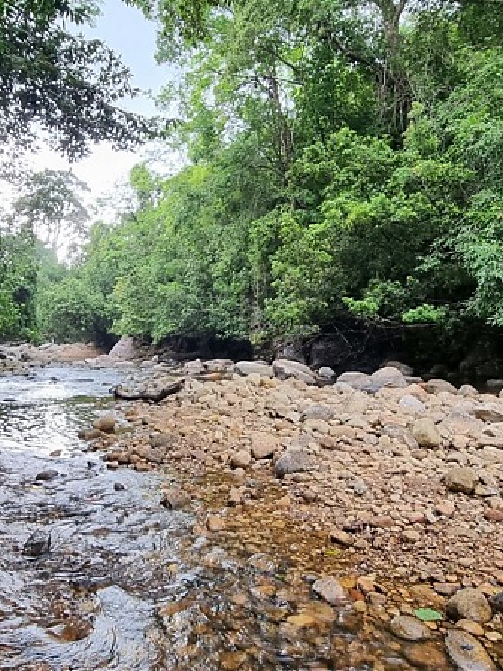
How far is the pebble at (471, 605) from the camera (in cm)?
208.4
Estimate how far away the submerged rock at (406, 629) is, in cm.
199.5
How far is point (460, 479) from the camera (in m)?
3.236
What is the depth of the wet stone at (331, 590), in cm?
229.0
